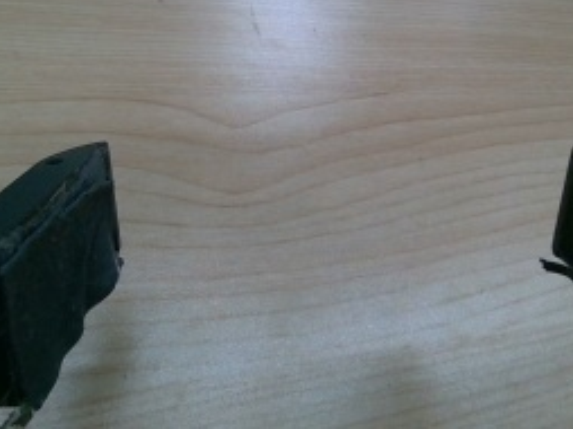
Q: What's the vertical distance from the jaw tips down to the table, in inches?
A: 0.9 in
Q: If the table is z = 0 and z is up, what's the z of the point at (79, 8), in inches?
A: 0.0 in
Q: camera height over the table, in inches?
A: 4.4 in
